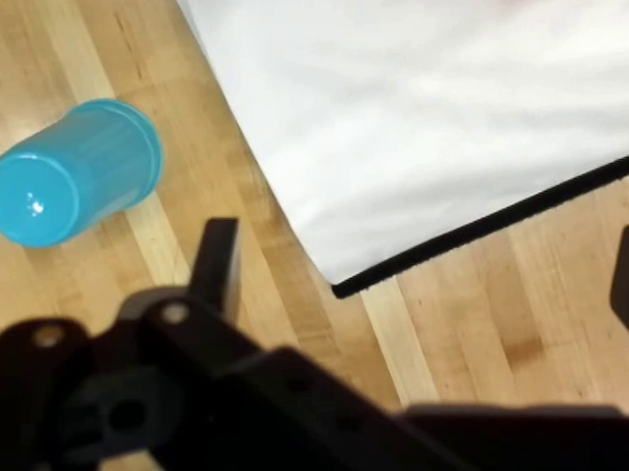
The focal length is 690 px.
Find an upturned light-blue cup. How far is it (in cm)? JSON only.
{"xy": [74, 174], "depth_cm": 34.6}
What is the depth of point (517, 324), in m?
0.462
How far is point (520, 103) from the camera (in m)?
0.427
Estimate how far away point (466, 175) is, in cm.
43.8
